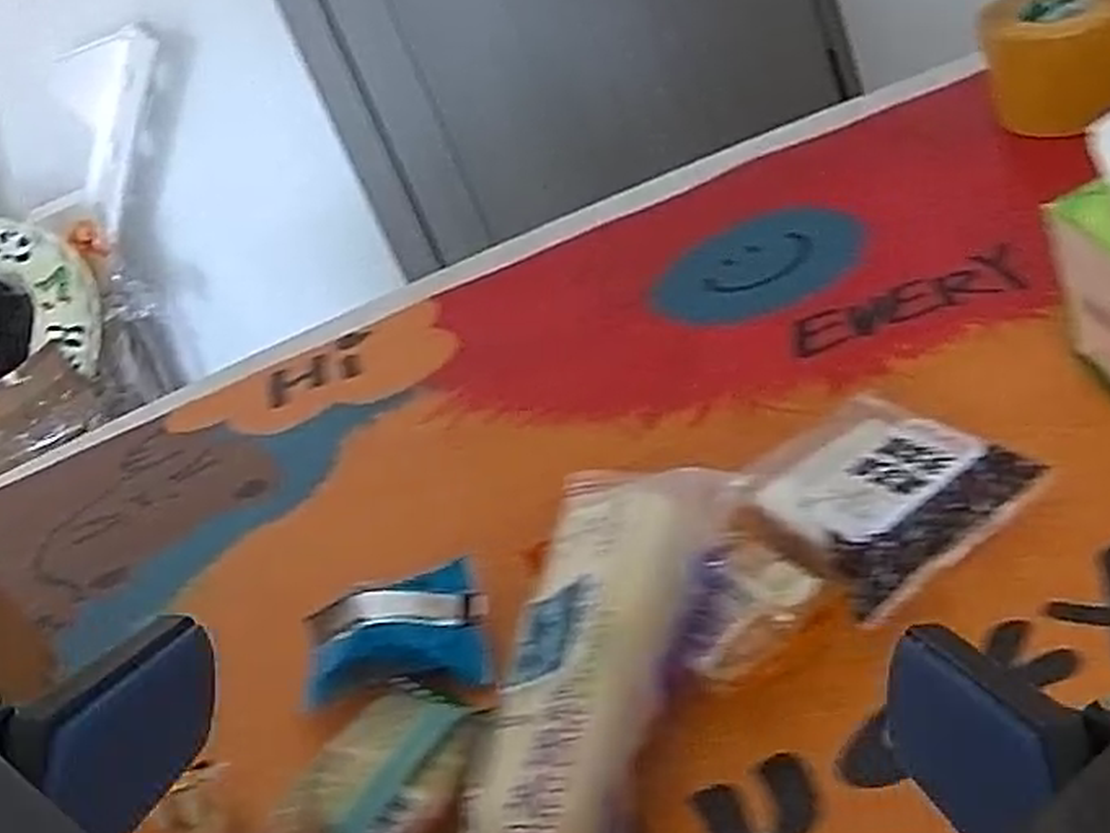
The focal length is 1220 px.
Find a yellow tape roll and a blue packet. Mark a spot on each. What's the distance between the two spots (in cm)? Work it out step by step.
Yellow tape roll: pixel (1057, 46), depth: about 49.2 cm
Blue packet: pixel (413, 626), depth: about 35.3 cm
Gap across the image: about 34.0 cm
Depth gap = 49.2 - 35.3 = 13.9 cm
Distance = sqrt(gap across the image^2 + depth gap^2) = sqrt(34.0^2 + 13.9^2) = 36.7 cm
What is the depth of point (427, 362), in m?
0.551
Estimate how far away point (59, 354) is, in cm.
171.9
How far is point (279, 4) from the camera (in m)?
1.880
